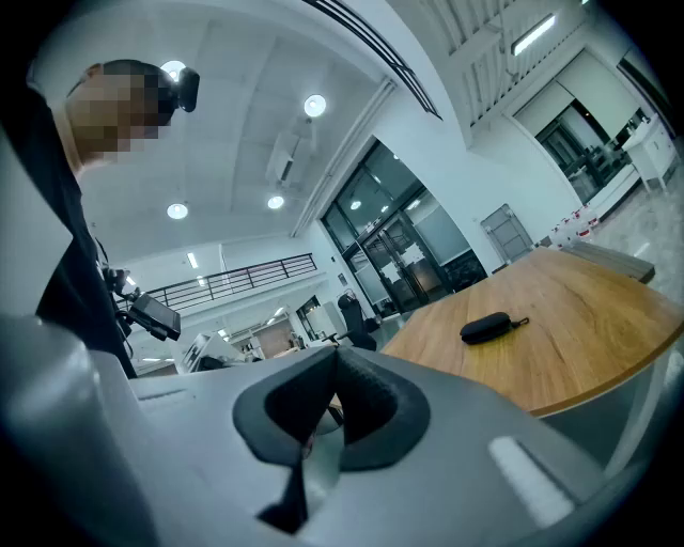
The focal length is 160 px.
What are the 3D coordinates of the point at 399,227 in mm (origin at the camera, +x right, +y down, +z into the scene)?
(1398, -973, 3543)

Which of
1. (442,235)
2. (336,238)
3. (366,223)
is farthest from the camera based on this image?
(336,238)

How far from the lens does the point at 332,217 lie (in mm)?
5034

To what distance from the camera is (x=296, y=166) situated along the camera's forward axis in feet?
12.214

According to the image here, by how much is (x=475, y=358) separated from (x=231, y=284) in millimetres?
4913

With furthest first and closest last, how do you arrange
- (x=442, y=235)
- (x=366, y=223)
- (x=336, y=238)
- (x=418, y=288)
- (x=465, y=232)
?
(x=336, y=238), (x=366, y=223), (x=418, y=288), (x=442, y=235), (x=465, y=232)

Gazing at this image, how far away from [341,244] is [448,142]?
3804 mm

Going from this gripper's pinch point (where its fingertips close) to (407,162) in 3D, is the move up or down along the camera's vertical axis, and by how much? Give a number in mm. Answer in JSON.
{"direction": "up", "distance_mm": 2155}

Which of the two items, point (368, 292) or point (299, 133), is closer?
point (299, 133)

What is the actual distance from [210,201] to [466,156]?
5.908 meters

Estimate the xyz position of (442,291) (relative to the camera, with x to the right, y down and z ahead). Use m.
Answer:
(2.244, 0.480, 3.106)

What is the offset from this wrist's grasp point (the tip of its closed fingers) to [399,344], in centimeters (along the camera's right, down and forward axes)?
(27.7, 28.6, 55.2)

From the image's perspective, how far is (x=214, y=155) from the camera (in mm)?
2722

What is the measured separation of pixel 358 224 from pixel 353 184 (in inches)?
45.93

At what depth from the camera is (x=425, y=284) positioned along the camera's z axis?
337.7 cm

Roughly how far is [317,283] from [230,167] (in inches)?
163.69

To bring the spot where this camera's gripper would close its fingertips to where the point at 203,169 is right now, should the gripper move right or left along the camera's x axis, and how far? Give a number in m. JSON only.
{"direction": "left", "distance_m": 3.241}

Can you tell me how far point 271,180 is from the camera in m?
3.853

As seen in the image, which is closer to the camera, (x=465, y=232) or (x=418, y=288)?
(x=465, y=232)

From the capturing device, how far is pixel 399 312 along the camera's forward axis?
406.6 centimetres

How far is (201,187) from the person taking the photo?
3.114 meters

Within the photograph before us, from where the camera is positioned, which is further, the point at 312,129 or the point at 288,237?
the point at 288,237

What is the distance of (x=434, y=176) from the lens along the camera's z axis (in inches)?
96.05

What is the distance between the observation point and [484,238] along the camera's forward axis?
2.090 meters

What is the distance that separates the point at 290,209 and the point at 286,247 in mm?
1289

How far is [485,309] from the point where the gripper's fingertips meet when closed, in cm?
63.5

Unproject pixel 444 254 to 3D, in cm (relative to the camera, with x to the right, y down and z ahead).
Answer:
(215.2, -28.9, 295.1)
